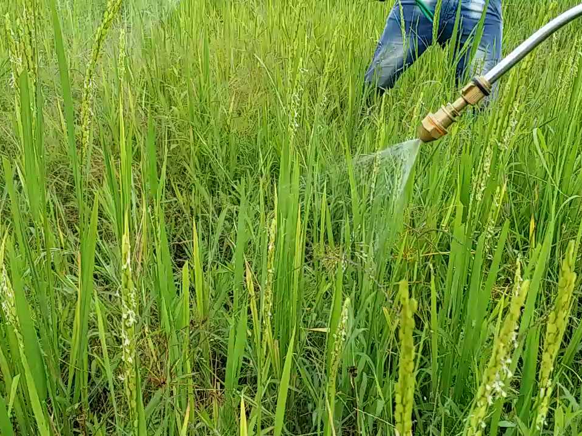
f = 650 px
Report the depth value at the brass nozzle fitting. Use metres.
0.44
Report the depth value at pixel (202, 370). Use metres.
0.49
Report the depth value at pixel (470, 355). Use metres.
0.47
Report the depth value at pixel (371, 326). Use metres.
0.51
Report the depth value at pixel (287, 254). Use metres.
0.51
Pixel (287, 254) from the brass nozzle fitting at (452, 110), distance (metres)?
0.17
